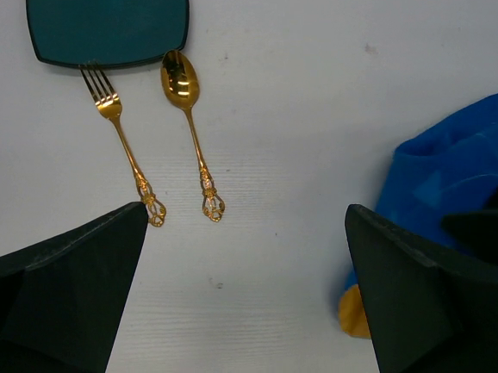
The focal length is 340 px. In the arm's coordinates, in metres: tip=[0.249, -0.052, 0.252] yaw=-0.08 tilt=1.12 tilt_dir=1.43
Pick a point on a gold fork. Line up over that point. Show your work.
Gold fork: pixel (124, 145)
Going straight down, the gripper lands at: (227, 234)
Gap right in the picture ≈ -0.120 m
Gap up in the picture ≈ 0.100 m
Picture right, in the arm's axes = (cos(yaw), sin(yaw)) = (cos(-0.08), sin(-0.08)) = (0.997, -0.080)
Picture up, in the arm's axes = (-sin(yaw), cos(yaw)) = (0.080, 0.997)
Move = gap right × picture right + gap up × picture up = -0.120 × (0.997, -0.080) + 0.100 × (0.080, 0.997) = (-0.112, 0.109) m
New position = tip + move = (0.249, -0.052) + (-0.112, 0.109) = (0.137, 0.057) m
Distance to move = √((-0.112)² + 0.109²) = 0.156 m
Lined up before the move (within 0.02 m)? 0.156 ≥ 0.02, so no
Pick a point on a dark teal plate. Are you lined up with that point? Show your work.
Dark teal plate: pixel (107, 7)
Going straight down, the gripper lands at: (227, 234)
Gap right in the picture ≈ -0.151 m
Gap up in the picture ≈ 0.264 m
Picture right, in the arm's axes = (cos(yaw), sin(yaw)) = (cos(-0.08), sin(-0.08)) = (0.997, -0.080)
Picture up, in the arm's axes = (-sin(yaw), cos(yaw)) = (0.080, 0.997)
Move = gap right × picture right + gap up × picture up = -0.151 × (0.997, -0.080) + 0.264 × (0.080, 0.997) = (-0.129, 0.275) m
New position = tip + move = (0.249, -0.052) + (-0.129, 0.275) = (0.120, 0.223) m
Distance to move = √((-0.129)² + 0.275²) = 0.304 m
Lined up (within 0.02 m)? 0.304 ≥ 0.02, so no
